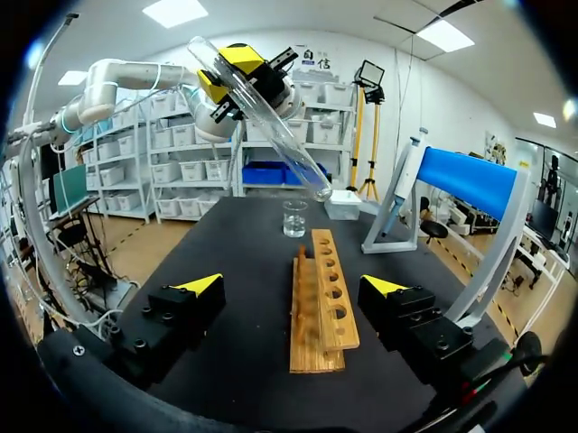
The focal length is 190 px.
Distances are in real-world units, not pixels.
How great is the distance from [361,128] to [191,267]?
2429mm

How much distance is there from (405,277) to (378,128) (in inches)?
94.63

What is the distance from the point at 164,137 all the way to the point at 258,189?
4.421 feet

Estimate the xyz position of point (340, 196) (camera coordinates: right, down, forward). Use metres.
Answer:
(0.160, -0.052, 0.637)

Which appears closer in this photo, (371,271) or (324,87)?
(371,271)

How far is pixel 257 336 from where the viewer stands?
227 millimetres

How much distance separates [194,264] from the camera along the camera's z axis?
0.37 metres

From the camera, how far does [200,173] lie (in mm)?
1921

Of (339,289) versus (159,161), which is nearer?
(339,289)

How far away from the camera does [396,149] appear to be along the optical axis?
228.0 cm

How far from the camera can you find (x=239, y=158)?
1.82m

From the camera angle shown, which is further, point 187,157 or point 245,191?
point 187,157

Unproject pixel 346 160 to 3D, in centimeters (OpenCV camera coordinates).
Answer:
(67.2, -64.6, 228.2)

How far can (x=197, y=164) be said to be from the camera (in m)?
1.87

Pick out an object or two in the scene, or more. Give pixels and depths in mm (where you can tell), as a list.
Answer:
- beaker (295,218)
- test tube (271,126)
- pipette (405,171): 303 mm

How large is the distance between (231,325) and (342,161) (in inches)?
91.10

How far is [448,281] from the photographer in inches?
11.87

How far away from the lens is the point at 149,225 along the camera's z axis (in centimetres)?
200.9
